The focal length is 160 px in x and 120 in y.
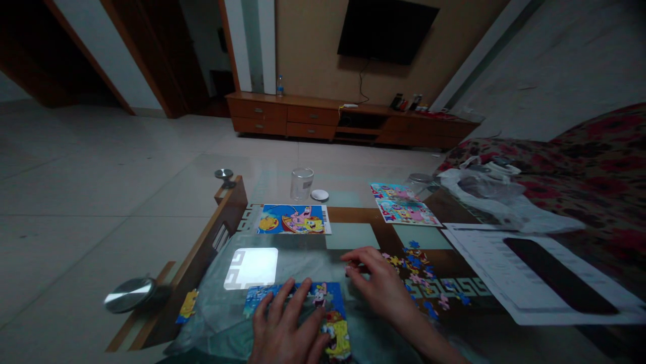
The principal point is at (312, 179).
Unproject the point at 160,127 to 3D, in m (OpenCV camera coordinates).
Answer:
(-1.529, -0.697, 1.584)

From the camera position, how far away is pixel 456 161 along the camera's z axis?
3.204 feet

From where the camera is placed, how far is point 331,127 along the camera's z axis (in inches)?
60.28

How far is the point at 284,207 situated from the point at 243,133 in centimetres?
150.6

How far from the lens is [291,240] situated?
0.44 metres

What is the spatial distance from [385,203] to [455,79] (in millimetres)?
2071

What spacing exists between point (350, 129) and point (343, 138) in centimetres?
12.6

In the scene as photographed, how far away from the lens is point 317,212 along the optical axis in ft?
1.33

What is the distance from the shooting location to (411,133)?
1.62 metres

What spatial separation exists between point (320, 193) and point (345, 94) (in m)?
1.61

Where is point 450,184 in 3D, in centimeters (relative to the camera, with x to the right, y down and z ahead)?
(48.6, 2.4, 55.5)

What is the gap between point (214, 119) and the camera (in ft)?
6.26

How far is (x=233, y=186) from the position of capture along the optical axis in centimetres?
55.5

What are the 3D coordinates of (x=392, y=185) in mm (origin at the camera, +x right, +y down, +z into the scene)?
(281, 26, 553)

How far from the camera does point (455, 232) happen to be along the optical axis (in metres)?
0.41

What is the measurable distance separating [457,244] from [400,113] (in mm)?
1805

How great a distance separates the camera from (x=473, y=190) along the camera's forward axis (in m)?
0.53
